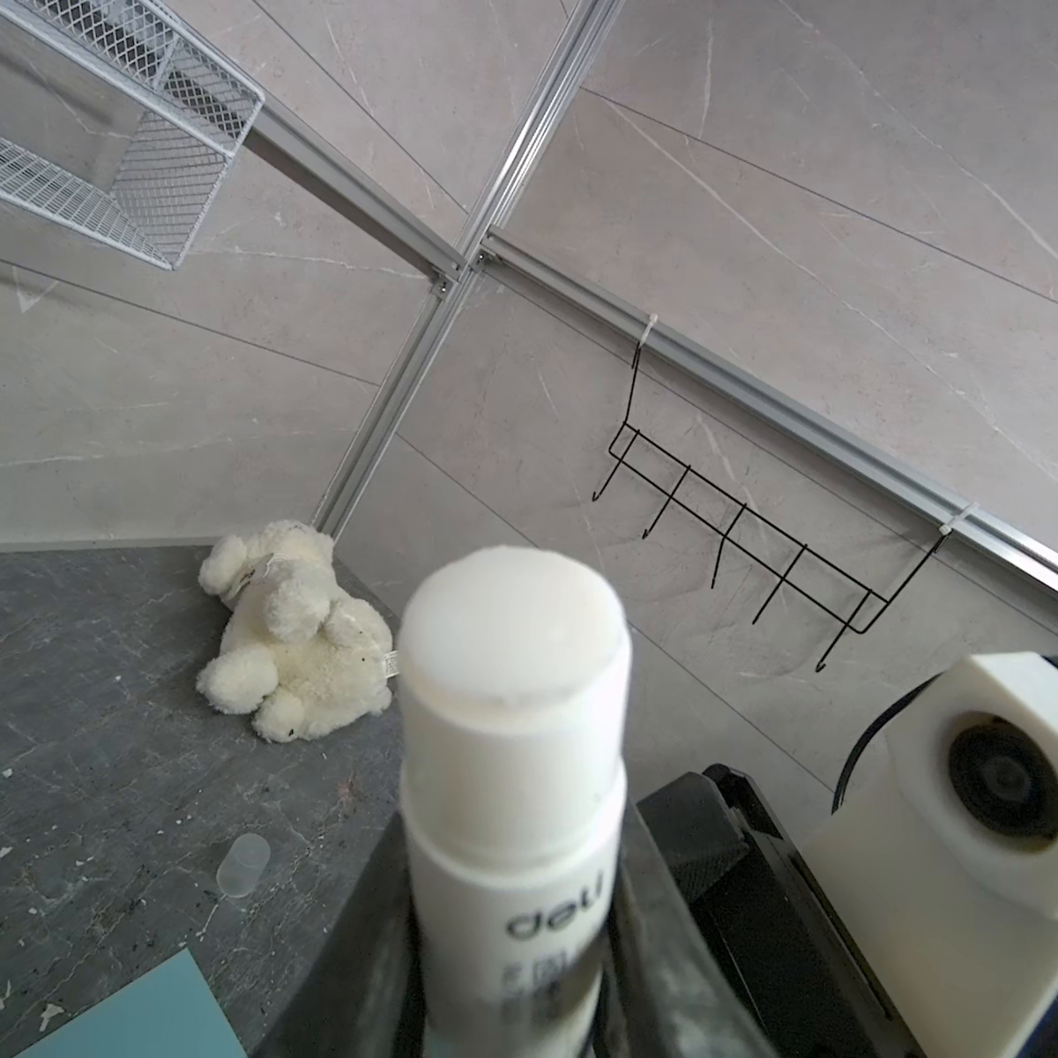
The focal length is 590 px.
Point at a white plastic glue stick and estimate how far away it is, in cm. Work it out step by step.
Location: (555, 799)
Opposite edges: (400, 802), (624, 802)
Apparent size = 624 − 400 = 224 px
Actual size ≈ 2.2 cm
Depth = focal length × actual size ÷ apparent size = 590 × 2.2 ÷ 224 = 5.8 cm
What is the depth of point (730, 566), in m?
0.69
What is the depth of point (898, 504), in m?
0.62
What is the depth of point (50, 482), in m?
0.55
